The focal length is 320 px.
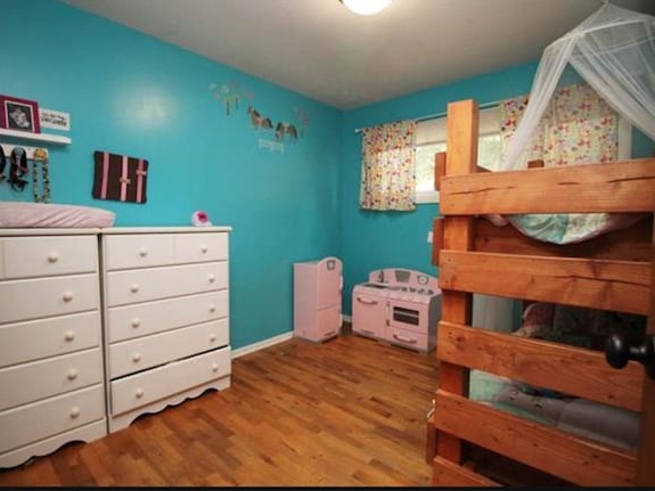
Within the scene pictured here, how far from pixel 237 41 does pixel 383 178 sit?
1.92 meters

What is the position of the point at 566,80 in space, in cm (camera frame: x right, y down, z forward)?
(165, -114, 223)

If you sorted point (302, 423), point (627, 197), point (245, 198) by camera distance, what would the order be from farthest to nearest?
point (245, 198)
point (302, 423)
point (627, 197)

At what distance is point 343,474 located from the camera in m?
1.49

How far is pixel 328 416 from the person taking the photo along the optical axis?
195cm

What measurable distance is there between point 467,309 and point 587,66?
126cm

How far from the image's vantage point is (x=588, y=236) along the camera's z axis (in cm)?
111

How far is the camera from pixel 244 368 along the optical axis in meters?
2.61

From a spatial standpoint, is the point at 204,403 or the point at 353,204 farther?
the point at 353,204

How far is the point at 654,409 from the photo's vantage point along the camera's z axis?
604 millimetres

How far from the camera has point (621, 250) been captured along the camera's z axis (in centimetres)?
109

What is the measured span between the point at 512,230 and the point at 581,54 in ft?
3.11

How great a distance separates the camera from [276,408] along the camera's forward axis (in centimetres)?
203

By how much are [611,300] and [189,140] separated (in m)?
2.69

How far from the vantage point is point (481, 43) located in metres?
2.39

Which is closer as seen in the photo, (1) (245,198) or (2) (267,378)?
(2) (267,378)

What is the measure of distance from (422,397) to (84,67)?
3.10 metres

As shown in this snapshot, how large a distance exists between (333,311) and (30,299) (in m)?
2.40

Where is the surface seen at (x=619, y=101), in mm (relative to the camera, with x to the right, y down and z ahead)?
(1260, -622, 1409)

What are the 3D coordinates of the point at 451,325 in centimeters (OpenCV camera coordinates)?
(52, 34, 136)

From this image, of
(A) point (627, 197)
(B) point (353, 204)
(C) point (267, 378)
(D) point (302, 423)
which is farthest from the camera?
(B) point (353, 204)

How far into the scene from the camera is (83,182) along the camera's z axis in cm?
199

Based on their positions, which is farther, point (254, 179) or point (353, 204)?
point (353, 204)
